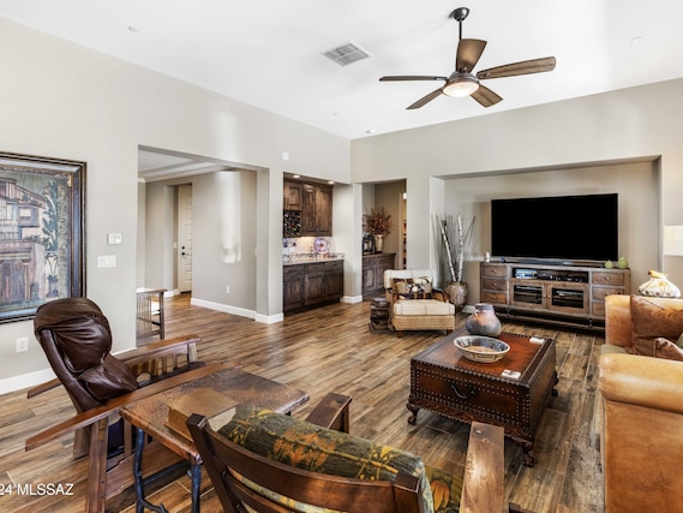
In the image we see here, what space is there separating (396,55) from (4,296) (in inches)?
169

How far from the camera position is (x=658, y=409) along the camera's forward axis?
1428 millimetres

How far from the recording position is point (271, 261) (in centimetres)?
571

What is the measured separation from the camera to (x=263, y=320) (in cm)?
577

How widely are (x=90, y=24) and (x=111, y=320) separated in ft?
9.18

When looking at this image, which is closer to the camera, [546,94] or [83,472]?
[83,472]

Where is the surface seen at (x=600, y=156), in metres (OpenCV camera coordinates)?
(3.46, -1.33, 4.75)

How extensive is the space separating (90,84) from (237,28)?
5.43 ft

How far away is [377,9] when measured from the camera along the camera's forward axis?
301cm

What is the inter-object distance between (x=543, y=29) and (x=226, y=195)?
5276 millimetres

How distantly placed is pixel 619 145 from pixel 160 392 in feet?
18.7

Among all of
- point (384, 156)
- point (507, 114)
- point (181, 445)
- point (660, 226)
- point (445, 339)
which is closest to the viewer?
point (181, 445)

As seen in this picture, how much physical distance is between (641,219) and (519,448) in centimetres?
438

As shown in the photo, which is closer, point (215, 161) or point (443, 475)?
point (443, 475)

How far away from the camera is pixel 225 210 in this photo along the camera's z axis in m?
6.69

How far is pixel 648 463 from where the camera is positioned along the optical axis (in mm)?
1467

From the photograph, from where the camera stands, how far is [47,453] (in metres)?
2.41

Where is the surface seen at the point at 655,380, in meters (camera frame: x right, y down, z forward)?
(1.25, 0.49, 1.41)

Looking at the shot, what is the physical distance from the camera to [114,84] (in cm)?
390

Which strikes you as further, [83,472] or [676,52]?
[676,52]

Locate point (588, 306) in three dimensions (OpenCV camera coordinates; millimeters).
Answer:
(3423, 697, 4938)

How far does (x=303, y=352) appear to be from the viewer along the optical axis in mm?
4318

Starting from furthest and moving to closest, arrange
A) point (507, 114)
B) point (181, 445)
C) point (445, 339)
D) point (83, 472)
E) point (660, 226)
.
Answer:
point (507, 114) > point (660, 226) > point (445, 339) > point (83, 472) > point (181, 445)
